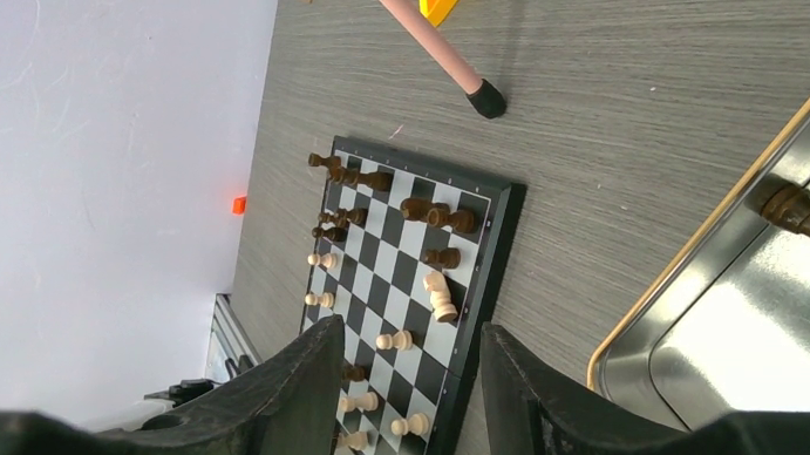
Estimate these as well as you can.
The z-distance from the camera to the tin at x=763, y=366 is 22.1 centimetres.
The side of the gripper that the tin at x=763, y=366 is on is the right.
